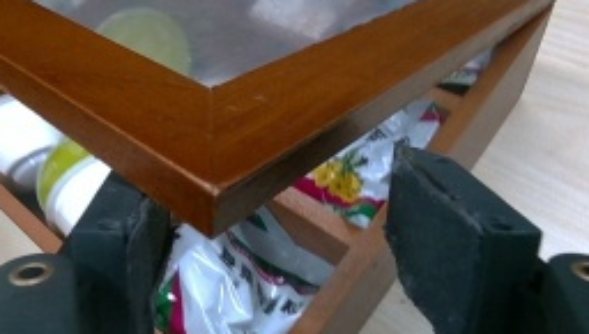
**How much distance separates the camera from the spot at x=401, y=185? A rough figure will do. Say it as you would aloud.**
Nine centimetres

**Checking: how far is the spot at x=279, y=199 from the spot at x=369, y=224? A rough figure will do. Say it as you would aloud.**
Four centimetres

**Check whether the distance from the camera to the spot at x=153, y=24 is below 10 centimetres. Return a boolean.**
False

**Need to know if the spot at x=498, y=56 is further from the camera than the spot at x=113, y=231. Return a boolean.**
True

